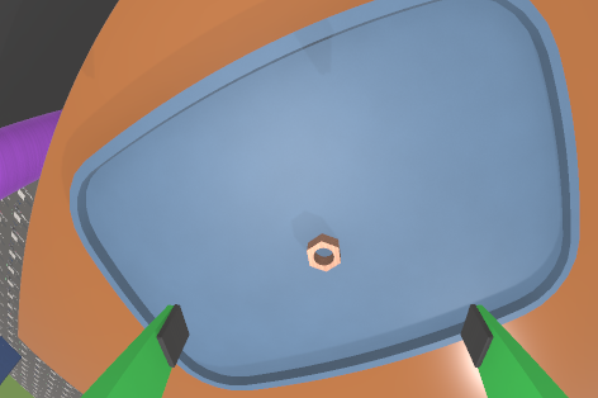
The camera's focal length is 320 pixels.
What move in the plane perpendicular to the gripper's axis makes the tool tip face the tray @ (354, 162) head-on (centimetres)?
Approximately 1 cm to the right and 5 cm up.
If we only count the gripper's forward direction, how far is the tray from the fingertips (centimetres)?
6 cm.
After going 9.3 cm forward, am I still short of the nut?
No.
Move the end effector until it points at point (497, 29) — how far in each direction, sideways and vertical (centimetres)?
The offset is 8 cm to the right and 11 cm up.
